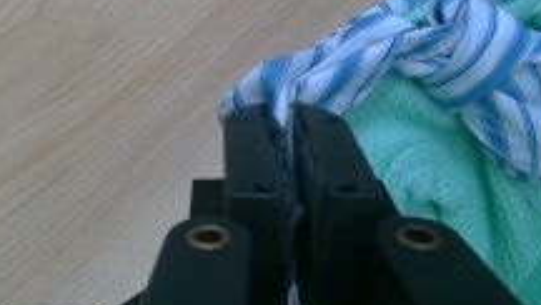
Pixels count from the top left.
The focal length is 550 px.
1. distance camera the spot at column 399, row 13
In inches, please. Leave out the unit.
4.5
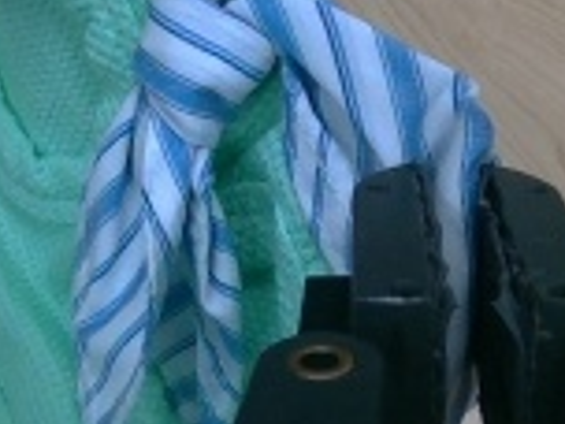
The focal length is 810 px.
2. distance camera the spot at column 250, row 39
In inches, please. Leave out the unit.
3.9
